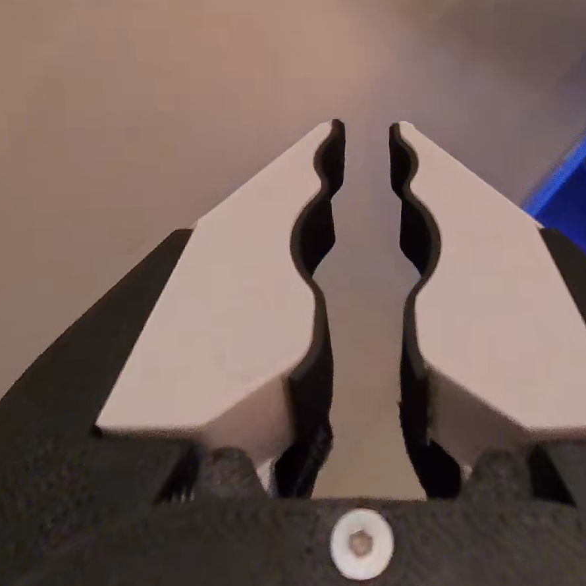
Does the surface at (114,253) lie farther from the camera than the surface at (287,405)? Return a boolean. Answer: true
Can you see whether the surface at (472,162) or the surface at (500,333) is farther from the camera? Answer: the surface at (472,162)
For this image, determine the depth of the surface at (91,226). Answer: ~31.0 centimeters
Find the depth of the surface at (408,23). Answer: ~32.0 centimeters
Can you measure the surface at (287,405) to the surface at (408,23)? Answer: ~32.4 centimeters
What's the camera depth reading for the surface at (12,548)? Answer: ~6.4 centimeters
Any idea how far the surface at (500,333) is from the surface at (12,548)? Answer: ~6.0 centimeters
